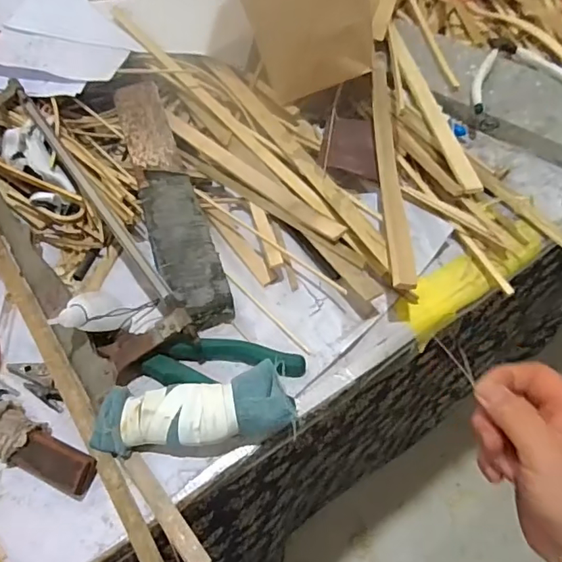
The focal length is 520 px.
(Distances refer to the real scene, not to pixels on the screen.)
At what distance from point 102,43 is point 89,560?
21.83 inches

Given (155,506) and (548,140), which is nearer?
(155,506)

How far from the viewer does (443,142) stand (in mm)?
568

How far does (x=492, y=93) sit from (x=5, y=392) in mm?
606

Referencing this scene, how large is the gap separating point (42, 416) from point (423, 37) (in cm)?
62.3

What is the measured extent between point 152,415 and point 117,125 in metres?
0.342

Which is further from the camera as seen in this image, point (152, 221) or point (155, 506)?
point (152, 221)

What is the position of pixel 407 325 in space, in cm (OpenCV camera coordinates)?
(11.0, 3.9, 46.3)

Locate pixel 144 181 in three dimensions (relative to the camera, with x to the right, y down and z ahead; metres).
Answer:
(-0.140, -0.102, 0.526)

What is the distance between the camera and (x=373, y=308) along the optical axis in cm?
47.1

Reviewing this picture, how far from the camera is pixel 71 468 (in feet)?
1.168

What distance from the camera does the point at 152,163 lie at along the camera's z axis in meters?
0.534

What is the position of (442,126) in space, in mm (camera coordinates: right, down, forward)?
(173, -166, 585)

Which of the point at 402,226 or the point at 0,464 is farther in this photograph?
the point at 402,226

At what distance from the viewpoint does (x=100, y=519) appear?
0.360 metres

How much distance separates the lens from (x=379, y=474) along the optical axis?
3.495ft

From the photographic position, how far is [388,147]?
1.743 feet

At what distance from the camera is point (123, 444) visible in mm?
372

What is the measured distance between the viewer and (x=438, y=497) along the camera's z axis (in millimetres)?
1048

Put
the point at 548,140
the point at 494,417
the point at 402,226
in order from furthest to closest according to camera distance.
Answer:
the point at 548,140 > the point at 402,226 > the point at 494,417

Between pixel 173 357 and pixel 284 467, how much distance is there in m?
0.163

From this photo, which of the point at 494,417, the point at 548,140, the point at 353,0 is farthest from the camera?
the point at 548,140

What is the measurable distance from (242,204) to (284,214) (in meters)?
0.058
